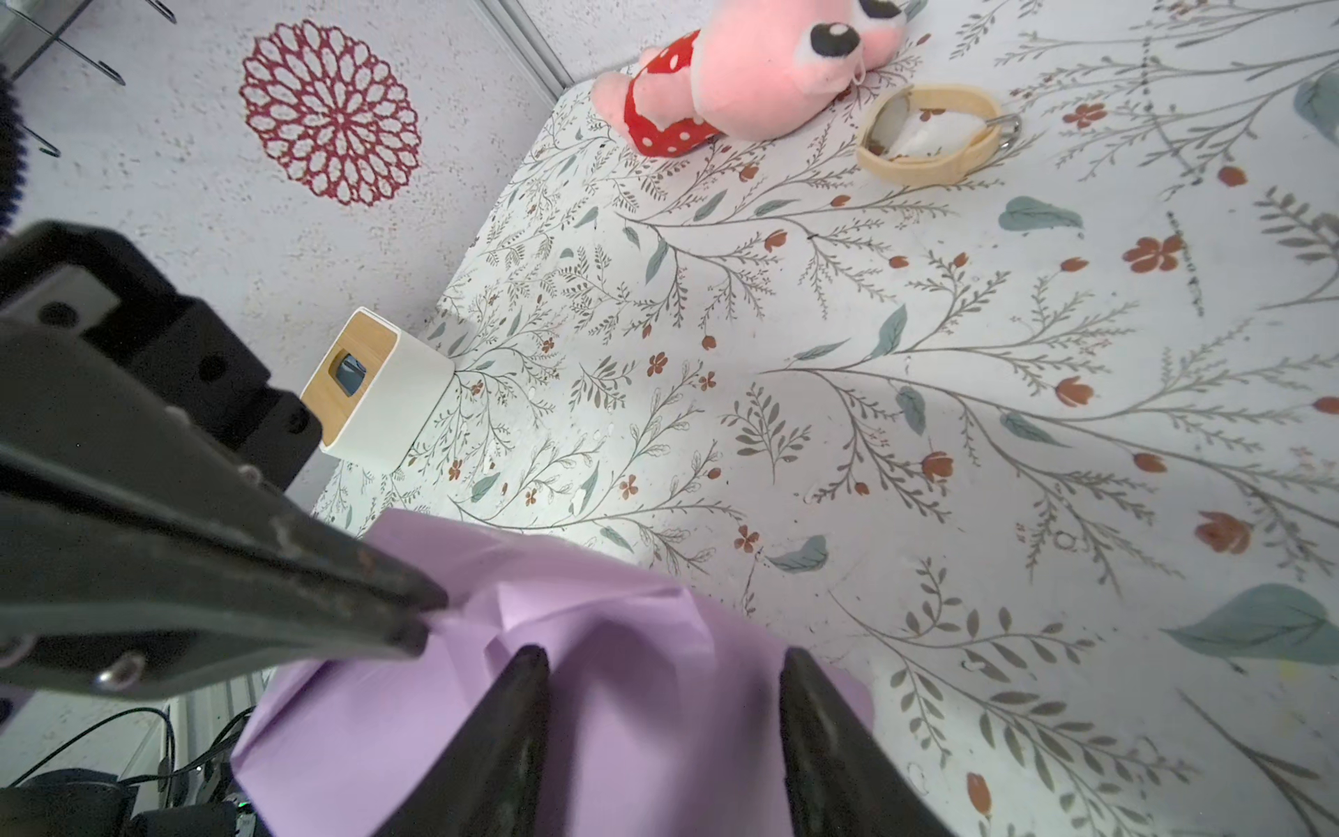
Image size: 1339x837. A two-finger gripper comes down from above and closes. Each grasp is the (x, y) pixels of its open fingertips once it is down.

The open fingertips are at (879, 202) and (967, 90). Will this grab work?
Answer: Yes

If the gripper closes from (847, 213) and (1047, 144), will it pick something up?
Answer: No

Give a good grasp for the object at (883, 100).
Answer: [[845, 183], [1038, 107]]

